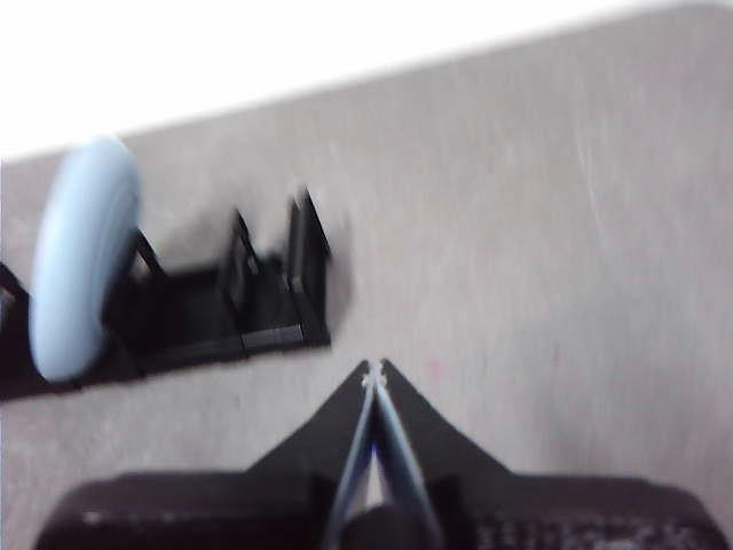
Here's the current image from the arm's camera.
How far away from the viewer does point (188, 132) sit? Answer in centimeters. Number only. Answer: 74.8
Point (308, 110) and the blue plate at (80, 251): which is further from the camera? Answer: point (308, 110)
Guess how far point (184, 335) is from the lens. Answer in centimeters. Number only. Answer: 45.3
